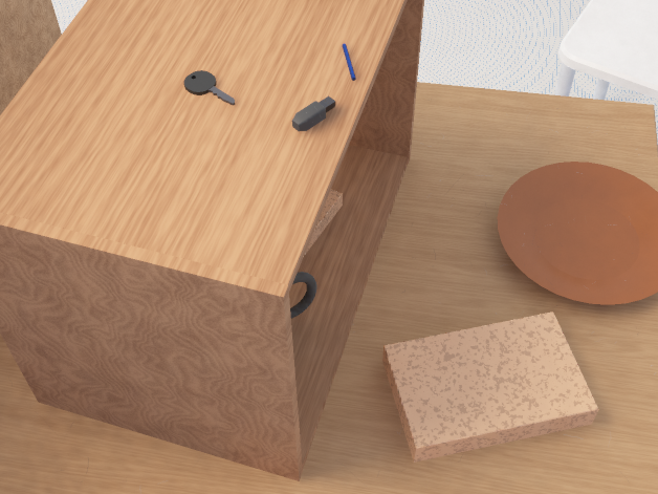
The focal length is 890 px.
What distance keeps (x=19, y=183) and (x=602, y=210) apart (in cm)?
64.2

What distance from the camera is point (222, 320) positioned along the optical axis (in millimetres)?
628

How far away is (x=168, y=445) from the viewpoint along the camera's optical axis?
0.838m

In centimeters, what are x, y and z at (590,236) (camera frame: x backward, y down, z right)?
(-98.0, -1.2, 28.4)

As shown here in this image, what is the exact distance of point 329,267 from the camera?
3.115 ft

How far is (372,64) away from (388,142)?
321 millimetres

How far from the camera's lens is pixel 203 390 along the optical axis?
2.389 ft

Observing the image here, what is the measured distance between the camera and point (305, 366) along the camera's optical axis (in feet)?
2.877

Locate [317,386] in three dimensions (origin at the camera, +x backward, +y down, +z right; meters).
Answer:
(-0.864, 0.135, -0.011)

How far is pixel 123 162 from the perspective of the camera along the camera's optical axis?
655mm

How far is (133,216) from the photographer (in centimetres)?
62.3

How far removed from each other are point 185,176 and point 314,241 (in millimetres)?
339

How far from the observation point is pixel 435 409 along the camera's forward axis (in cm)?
82.5

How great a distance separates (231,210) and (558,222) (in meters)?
0.488

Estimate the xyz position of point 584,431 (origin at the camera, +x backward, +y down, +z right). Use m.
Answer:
(-0.845, 0.172, 0.238)

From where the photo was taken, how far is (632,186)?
3.303 ft

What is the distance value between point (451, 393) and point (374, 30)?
0.338m
